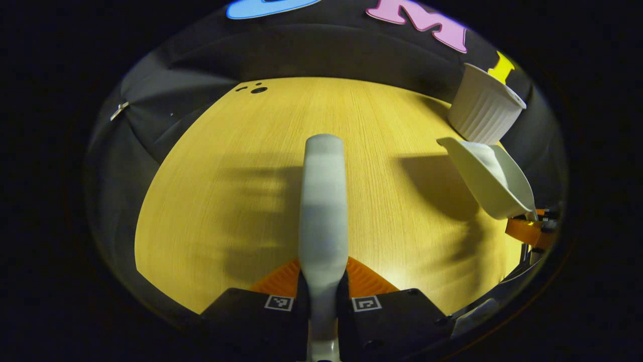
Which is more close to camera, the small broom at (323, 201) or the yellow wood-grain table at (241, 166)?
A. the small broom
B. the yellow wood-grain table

A. the small broom

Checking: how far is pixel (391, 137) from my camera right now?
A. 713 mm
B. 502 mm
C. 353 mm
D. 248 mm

D. 248 mm

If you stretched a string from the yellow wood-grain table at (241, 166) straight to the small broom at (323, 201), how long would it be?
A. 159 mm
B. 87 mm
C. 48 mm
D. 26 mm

A. 159 mm

